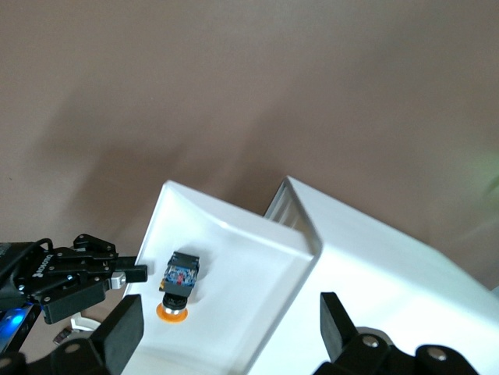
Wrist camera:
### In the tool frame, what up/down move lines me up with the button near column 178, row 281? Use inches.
down: 2.5 inches

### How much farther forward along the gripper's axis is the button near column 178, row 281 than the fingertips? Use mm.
roughly 167 millimeters

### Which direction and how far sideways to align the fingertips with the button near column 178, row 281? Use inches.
left: 2.7 inches

